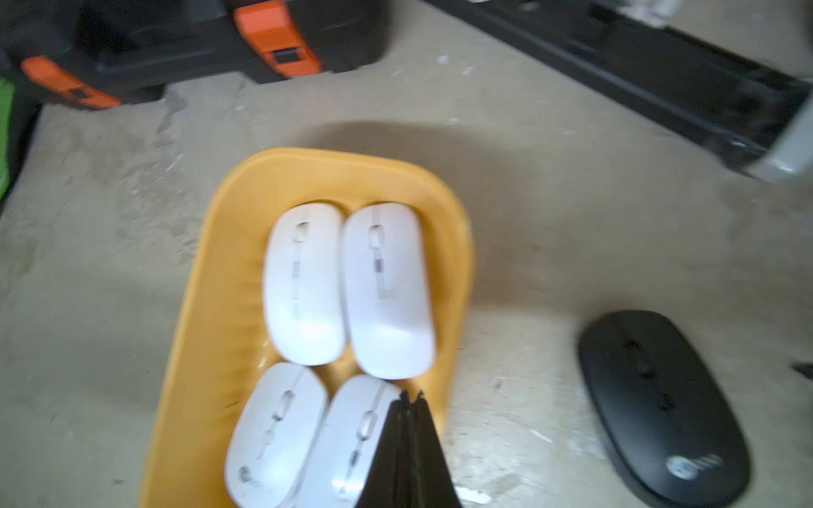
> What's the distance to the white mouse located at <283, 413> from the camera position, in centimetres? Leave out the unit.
19.1
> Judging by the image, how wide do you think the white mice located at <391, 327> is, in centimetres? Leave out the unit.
5.5
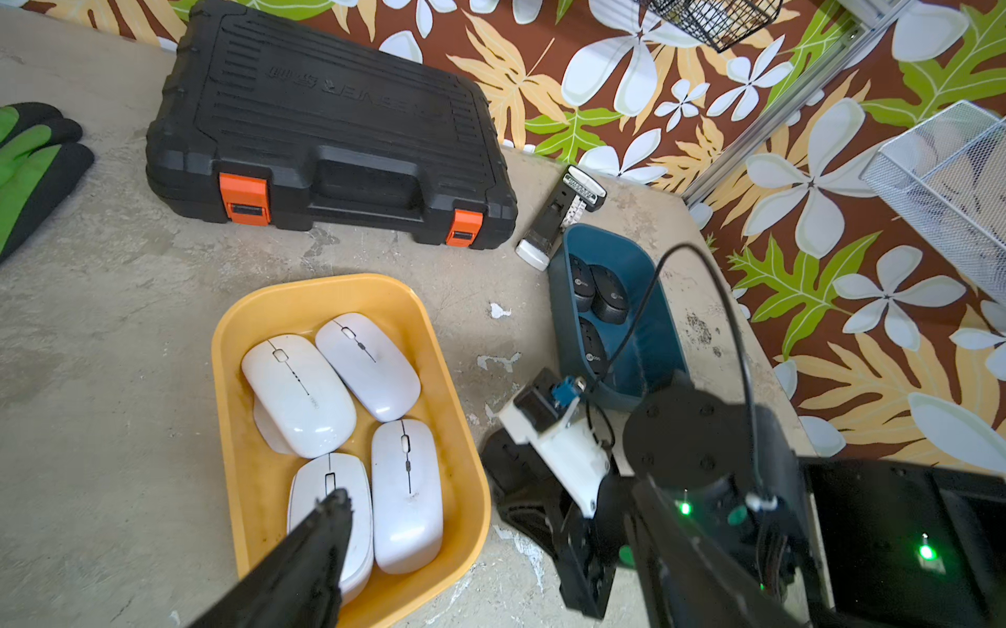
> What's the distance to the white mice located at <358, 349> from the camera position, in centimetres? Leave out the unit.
33.1
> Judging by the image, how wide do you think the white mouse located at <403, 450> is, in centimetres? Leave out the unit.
5.5
